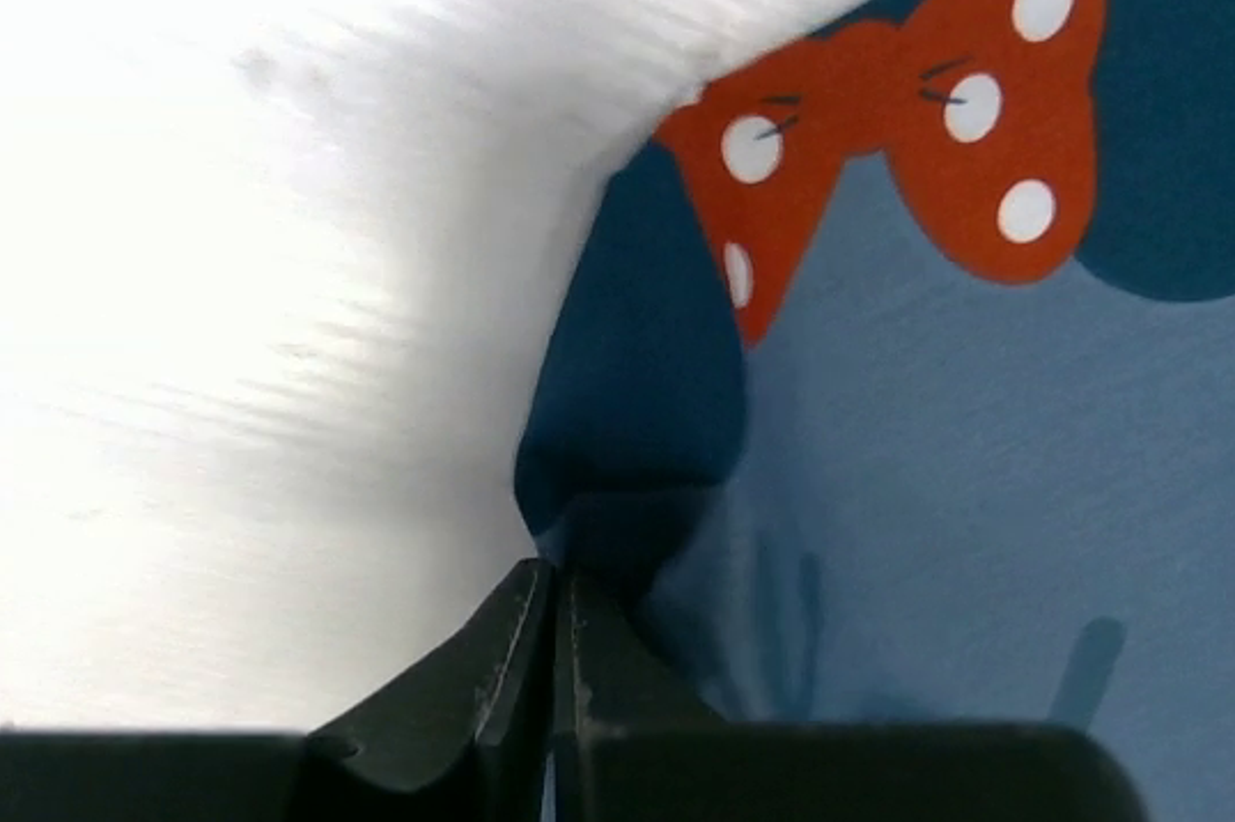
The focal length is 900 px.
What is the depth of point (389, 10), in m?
0.124
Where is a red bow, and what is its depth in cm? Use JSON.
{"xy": [972, 95], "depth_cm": 13.7}
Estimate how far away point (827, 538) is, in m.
0.169
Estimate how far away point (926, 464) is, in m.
0.164
